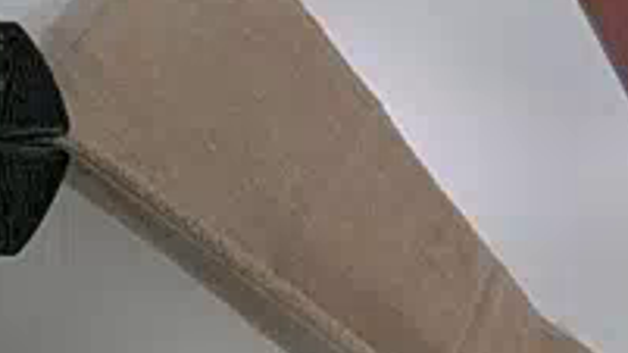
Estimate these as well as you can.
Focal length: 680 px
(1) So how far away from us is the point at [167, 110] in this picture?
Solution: 0.387 meters
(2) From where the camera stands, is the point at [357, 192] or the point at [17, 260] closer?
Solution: the point at [17, 260]
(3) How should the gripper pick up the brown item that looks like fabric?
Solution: Pinch it gently by the edge and lift slowly so it doesn't bunch up or slip.
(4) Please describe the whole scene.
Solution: A long brown piece of what looks like fabric runs diagonally across the view, with a seam or folded edge along its lower side. Pale areas show on both sides of it, and a patch of reddish brown is in the top right corner. Black gripper fingers reach in from the left.
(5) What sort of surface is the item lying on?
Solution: A plain, pale surface
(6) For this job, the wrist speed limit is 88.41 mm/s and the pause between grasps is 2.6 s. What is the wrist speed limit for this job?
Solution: The wrist speed limit is 88.41 mm/s.
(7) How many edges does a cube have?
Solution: Twelve edges
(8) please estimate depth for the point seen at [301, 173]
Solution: 0.447 meters
